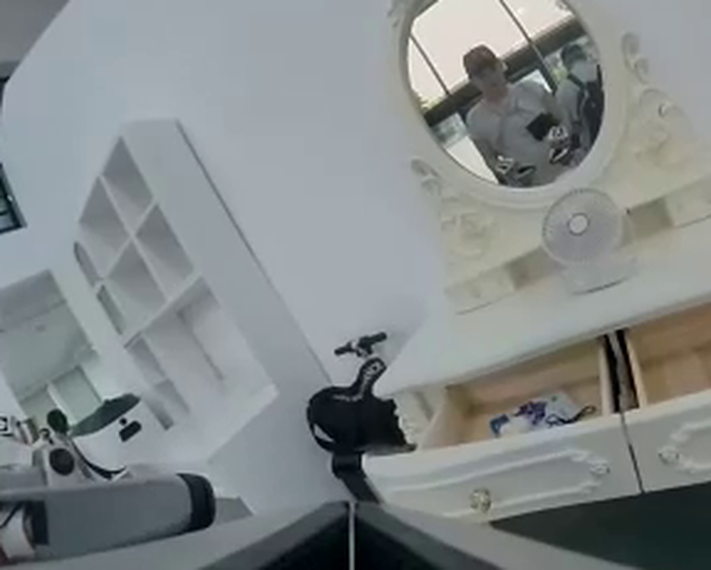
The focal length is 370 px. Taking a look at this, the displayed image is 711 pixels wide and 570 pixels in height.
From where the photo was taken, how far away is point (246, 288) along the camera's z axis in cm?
136.5

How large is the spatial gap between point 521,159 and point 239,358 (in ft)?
4.895

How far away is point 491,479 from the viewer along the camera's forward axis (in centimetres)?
44.0

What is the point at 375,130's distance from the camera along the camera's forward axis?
1038mm

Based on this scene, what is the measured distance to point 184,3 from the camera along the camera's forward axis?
1.186 metres

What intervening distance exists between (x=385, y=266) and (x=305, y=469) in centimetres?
77.2

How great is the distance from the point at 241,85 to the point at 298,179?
1.291 feet

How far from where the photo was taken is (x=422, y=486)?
489mm

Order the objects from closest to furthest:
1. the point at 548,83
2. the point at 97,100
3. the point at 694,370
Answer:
1. the point at 694,370
2. the point at 548,83
3. the point at 97,100

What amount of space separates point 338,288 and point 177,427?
1121 millimetres

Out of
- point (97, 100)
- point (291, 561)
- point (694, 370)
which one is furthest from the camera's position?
point (97, 100)

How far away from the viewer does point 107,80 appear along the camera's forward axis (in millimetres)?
1530

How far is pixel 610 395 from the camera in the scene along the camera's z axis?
0.453 m

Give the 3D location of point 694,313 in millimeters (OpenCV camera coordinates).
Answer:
(543, 33, 477)

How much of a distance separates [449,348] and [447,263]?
0.330 meters

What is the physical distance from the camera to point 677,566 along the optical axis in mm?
551

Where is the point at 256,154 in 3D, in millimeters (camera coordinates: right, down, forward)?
(-344, -458, 1270)

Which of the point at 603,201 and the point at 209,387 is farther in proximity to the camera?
the point at 209,387

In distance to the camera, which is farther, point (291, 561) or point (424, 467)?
point (424, 467)

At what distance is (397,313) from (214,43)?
1148mm

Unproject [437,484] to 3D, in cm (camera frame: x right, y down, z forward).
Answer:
(11.6, 28.0, 47.6)

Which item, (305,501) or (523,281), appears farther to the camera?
(305,501)

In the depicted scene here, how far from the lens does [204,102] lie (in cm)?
129.9
